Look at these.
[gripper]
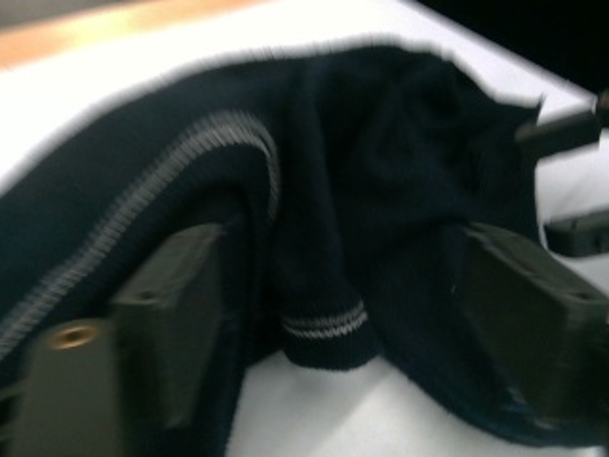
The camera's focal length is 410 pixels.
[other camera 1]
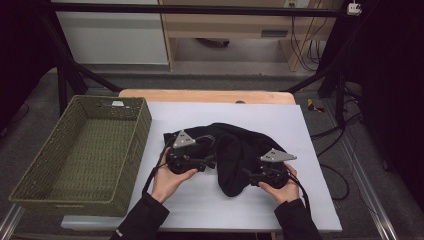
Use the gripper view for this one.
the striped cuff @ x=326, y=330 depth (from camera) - 15.4 centimeters
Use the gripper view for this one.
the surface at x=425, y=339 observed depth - 19.2 centimeters
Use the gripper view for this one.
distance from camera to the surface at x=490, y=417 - 17.9 centimeters
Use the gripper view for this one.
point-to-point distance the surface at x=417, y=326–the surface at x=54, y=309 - 15.0 centimeters
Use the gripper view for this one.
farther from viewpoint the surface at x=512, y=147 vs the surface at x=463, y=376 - The surface at x=512, y=147
